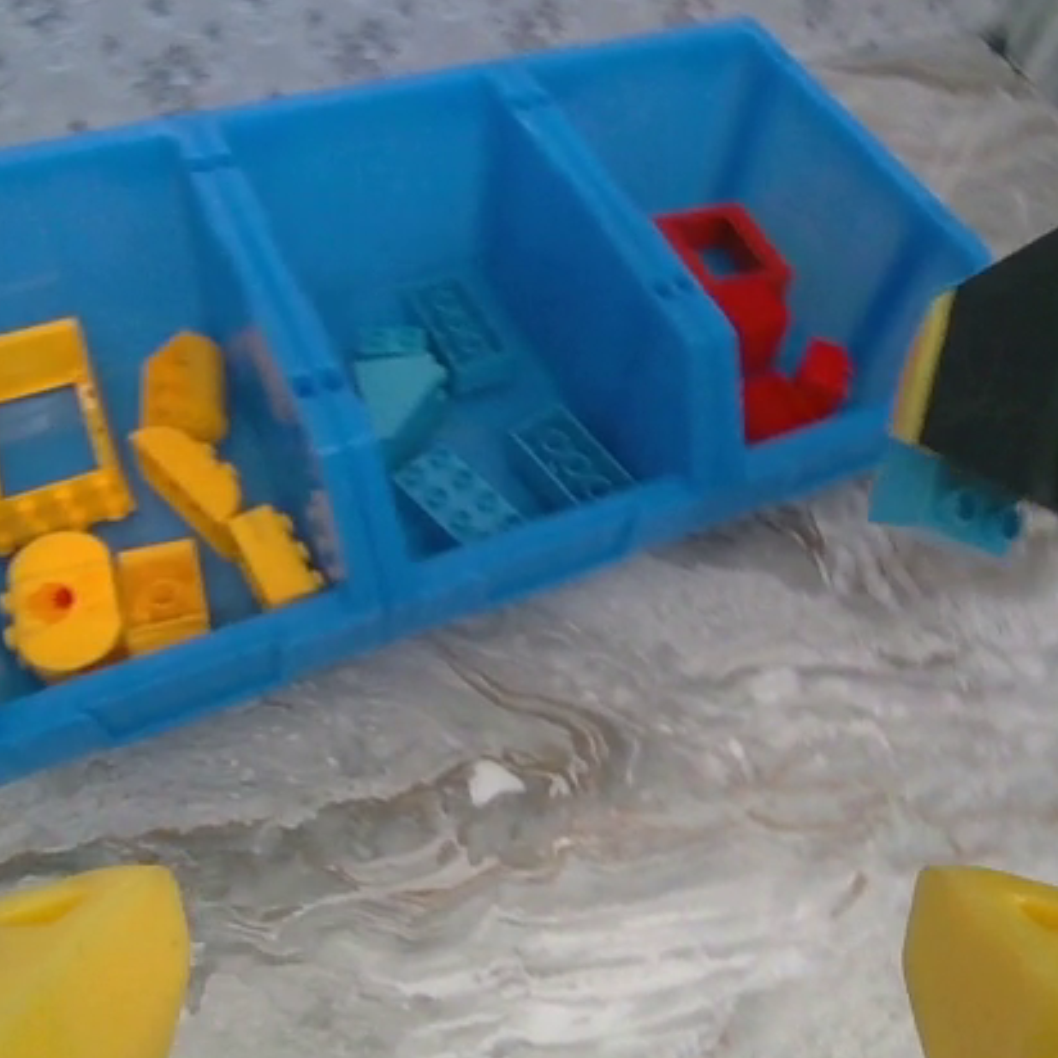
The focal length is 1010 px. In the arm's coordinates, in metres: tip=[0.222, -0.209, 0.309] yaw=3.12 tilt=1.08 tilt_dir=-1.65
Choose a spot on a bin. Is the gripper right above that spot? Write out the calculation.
Bin: pixel (86, 717)
Spot straight below the gripper: below the image
Gap right in the image ≈ -0.134 m
Gap up in the image ≈ 0.129 m
Image right, in the arm's axes = (cos(yaw), sin(yaw)) = (cos(3.12), sin(3.12)) = (-1.000, 0.022)
Image up, in the arm's axes = (-sin(yaw), cos(yaw)) = (-0.022, -1.000)
Move = gap right × image right + gap up × image up = -0.134 × (-1.000, 0.022) + 0.129 × (-0.022, -1.000) = (0.131, -0.132) m
Target = tip + move = (0.222, -0.209) + (0.131, -0.132) = (0.353, -0.341) m
Distance to move = √(0.131² + (-0.132)²) = 0.186 m
Lined up (within 0.02 m)? 0.186 ≥ 0.02, so no
